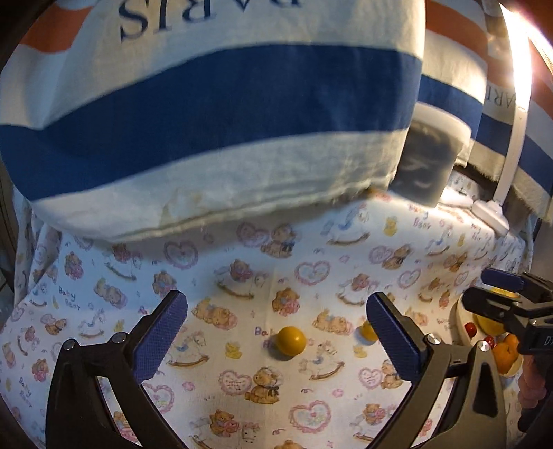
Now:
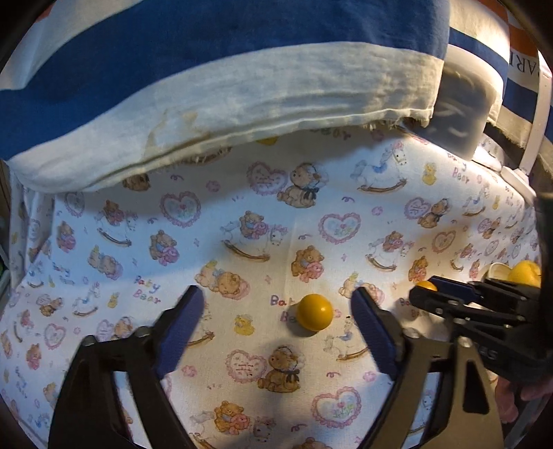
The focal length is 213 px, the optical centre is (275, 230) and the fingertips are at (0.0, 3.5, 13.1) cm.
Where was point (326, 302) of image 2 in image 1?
[299, 333]
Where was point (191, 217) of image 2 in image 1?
[189, 261]
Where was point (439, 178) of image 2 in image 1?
[400, 228]
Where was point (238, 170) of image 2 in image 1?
[229, 228]
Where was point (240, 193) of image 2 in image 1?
[231, 245]
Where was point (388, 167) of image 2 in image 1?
[352, 225]
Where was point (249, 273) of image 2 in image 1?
[237, 308]
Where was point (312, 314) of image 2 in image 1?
[288, 342]
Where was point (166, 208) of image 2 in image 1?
[168, 253]
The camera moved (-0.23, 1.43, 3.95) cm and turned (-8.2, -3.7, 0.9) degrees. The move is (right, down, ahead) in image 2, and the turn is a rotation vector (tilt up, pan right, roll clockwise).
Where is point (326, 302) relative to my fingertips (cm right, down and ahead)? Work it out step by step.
Same point in image 1: (299, 333)
Lens distortion: small
Without the rotation = (299, 333) rotated by (8.2, 3.7, -0.9) degrees = (313, 298)
Disparity in x = 313 - 326 = -13 px
Pixels from centre = 313 - 275 = 38 px
Depth = (focal length * move right - pixels from centre * move ahead) / disparity = (213 * (-0.23) - 38 * 3.95) / (-13) = (-48.99 - 150.1) / (-13) = -199.09 / (-13) = 15.3 cm
Right of the camera: about 3.9 cm
Down from the camera: about 5.5 cm
Offset = (right, down, depth) - fingertips = (3.9, 5.5, 15.3) - (0.0, 3.5, 13.1) = (3.9, 2.0, 2.2) cm
Between the fingers? no
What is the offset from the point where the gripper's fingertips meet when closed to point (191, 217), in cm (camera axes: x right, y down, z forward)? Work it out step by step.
Same point in image 1: (189, 261)
Lens distortion: too large to triangulate
Depth: about 16.3 cm
Right of the camera: about -6.8 cm
Down from the camera: about -1.1 cm
Offset = (right, down, depth) - fingertips = (-6.8, -1.1, 16.3) - (0.0, 3.5, 13.1) = (-6.8, -4.6, 3.2) cm
Between the fingers? no
